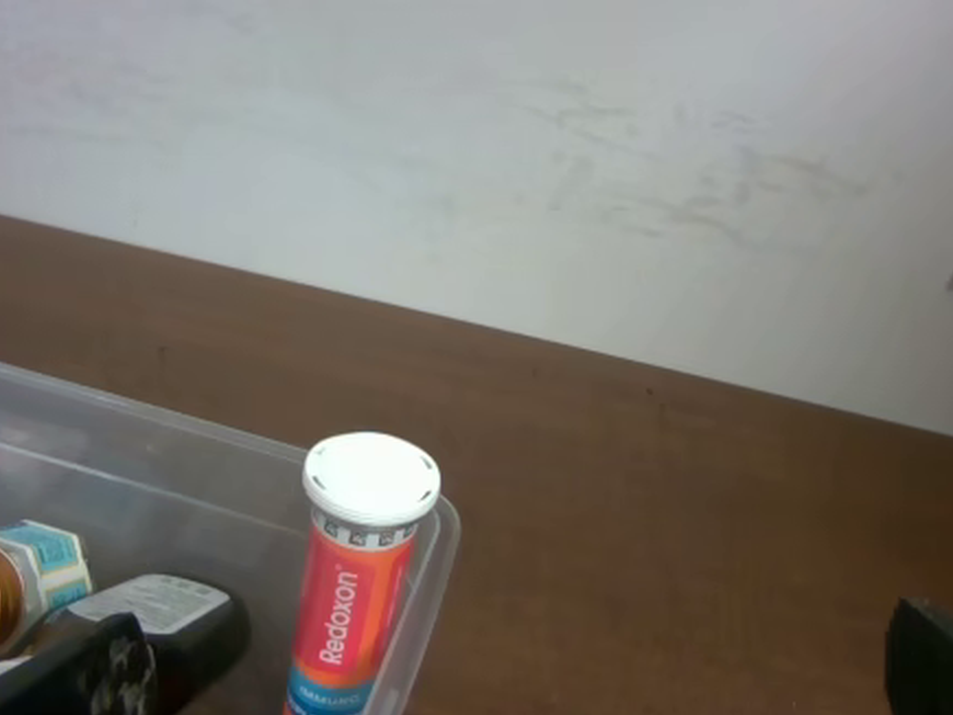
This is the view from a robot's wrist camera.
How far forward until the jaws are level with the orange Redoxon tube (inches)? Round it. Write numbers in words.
three inches
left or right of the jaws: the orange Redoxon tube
left
